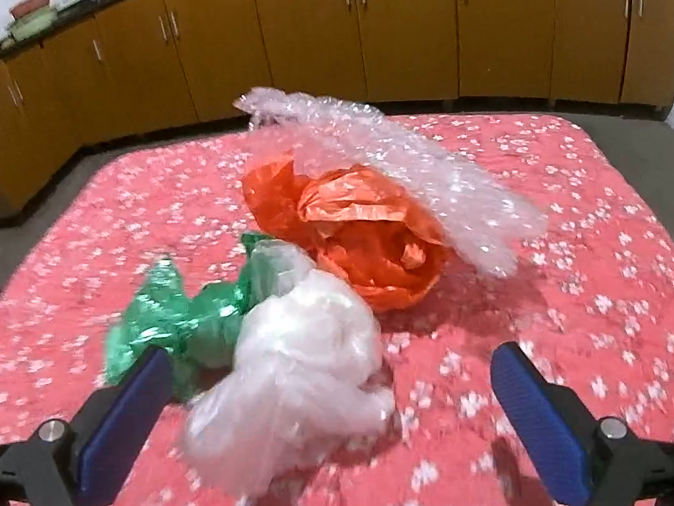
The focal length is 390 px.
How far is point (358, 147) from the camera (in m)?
0.179
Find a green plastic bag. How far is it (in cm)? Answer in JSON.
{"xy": [172, 316], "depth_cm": 17.4}
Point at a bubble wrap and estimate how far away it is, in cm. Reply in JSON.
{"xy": [399, 170], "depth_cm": 16.8}
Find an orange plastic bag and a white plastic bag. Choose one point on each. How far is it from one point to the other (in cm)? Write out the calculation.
Orange plastic bag: at (355, 234), depth ≈ 18.3 cm
White plastic bag: at (298, 373), depth ≈ 12.7 cm
Gap across the image ≈ 5.3 cm
Depth gap = 18.3 − 12.7 = 5.6 cm
Straight-line distance = √(gap across the image² + depth gap²) = √(5.3² + 5.6²) = 7.7 cm
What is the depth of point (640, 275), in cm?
19.0
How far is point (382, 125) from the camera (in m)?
0.180
